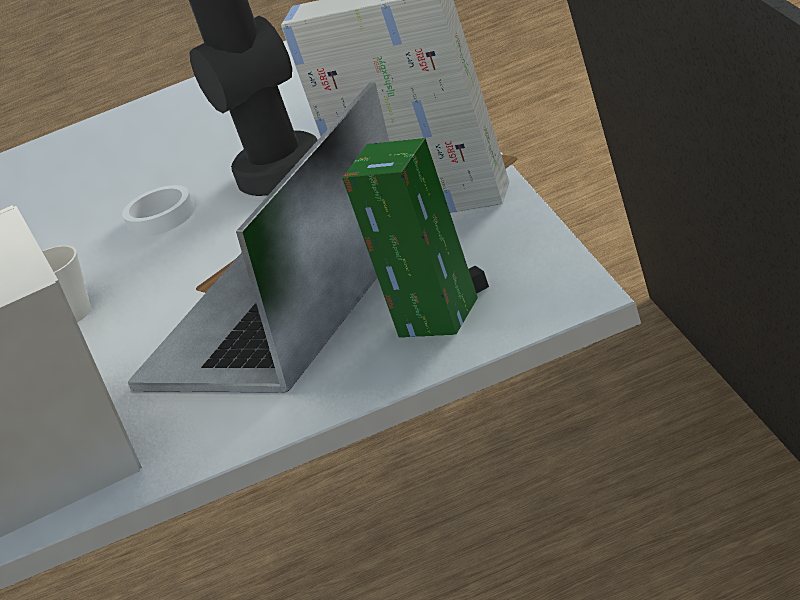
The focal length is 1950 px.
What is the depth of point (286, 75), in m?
2.550
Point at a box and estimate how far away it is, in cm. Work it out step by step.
Position in the image: (411, 237)
Endpoints: (379, 143), (442, 334)
Size in the image = √((442 - 379)² + (334 - 143)²) = 201 px
Physical size ≈ 22.0 cm
Depth = focal length · physical size / size in the image = 1950 · 22.0 / 201 = 213.4 cm
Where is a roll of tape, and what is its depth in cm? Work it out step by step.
Position in the image: (161, 219)
Endpoints: (126, 223), (190, 198)
Size in the image = √((190 - 126)² + (223 - 198)²) = 69 px
Physical size ≈ 9.1 cm
Depth = focal length · physical size / size in the image = 1950 · 9.1 / 69 = 257.2 cm
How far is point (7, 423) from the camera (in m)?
2.005
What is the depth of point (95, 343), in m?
2.367
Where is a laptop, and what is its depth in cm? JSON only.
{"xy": [286, 273], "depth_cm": 210.3}
